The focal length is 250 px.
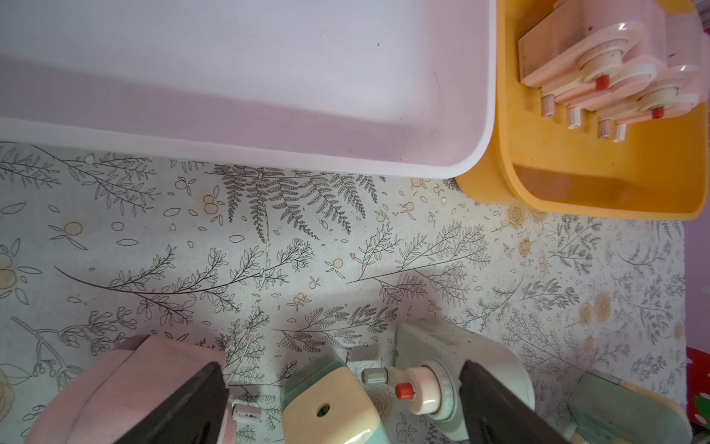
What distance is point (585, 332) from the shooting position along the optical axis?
1.038 ft

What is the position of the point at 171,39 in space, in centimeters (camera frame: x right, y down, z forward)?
(-12.2, -12.3, 17.2)

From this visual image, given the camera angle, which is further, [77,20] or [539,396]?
[539,396]

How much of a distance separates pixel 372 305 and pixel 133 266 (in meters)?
0.178

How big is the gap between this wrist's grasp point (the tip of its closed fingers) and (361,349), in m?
0.131

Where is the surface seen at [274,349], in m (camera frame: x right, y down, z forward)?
(-0.056, 0.088, 0.193)

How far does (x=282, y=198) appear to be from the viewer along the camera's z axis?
19.6 centimetres

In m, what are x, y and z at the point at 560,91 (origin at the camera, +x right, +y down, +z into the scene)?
(0.227, -0.136, 0.263)

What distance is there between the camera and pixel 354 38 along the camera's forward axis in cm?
21.7

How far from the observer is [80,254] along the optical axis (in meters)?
0.156

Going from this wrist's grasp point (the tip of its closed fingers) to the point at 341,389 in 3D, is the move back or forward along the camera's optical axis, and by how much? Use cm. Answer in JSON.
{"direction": "forward", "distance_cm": 6.0}

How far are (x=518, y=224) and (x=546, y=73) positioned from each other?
151 millimetres

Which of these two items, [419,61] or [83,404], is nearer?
[83,404]

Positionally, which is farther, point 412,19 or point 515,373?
point 412,19

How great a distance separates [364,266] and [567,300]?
27.8 cm

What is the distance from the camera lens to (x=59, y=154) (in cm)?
15.3

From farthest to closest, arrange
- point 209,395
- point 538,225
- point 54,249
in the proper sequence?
1. point 538,225
2. point 54,249
3. point 209,395

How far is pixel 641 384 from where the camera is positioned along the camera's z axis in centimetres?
35.6

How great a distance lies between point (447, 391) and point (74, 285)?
0.791 ft

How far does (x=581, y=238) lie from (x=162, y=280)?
453 millimetres

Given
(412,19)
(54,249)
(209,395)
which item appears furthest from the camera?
(412,19)

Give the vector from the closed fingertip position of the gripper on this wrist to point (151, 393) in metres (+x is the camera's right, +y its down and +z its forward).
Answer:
(-0.088, 0.019, 0.016)

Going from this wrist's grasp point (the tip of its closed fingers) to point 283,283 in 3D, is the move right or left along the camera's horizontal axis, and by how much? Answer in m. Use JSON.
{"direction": "left", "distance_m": 0.050}

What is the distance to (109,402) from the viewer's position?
0.336 feet

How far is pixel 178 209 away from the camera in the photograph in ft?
0.569

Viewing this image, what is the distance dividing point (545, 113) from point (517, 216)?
110 millimetres

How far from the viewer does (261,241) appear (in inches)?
7.52
